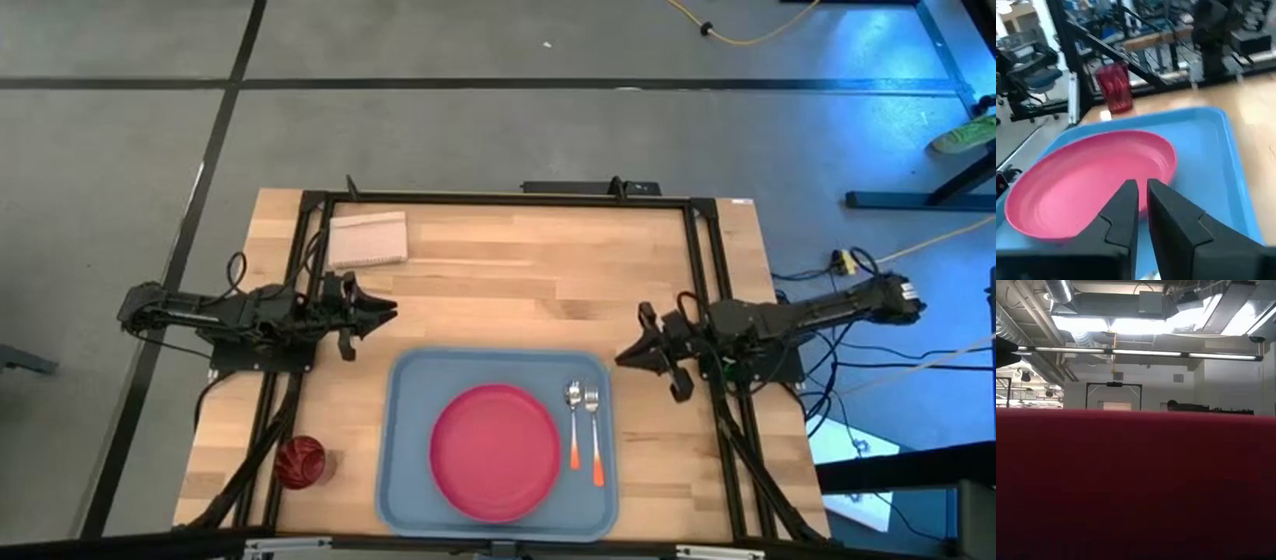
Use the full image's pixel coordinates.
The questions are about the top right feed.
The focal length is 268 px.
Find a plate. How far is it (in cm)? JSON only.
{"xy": [1095, 184], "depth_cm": 41.2}
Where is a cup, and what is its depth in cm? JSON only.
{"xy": [1115, 86], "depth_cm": 68.6}
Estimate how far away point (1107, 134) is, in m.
0.490
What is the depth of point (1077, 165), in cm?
47.3
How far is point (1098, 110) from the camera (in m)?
0.778
